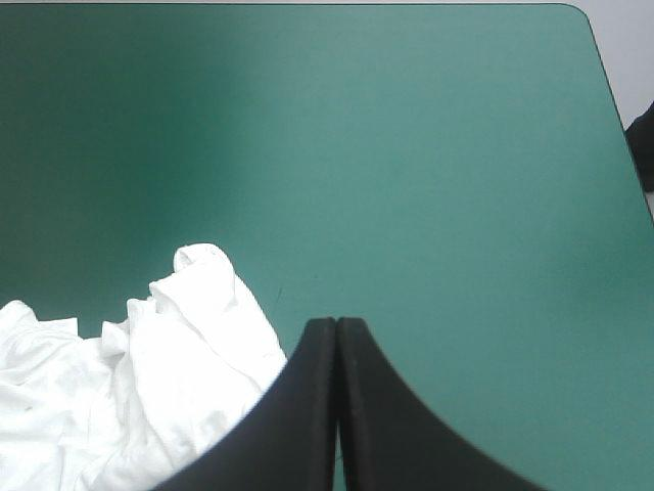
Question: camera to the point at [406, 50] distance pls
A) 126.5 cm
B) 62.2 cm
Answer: B

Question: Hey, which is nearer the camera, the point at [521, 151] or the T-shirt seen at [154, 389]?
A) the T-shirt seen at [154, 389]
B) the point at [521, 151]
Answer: A

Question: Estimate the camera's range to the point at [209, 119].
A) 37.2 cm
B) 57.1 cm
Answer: B

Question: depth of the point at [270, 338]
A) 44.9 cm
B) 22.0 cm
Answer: A

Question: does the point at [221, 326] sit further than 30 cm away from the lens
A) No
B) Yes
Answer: B

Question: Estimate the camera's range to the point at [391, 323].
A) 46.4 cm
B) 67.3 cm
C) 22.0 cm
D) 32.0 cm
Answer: A

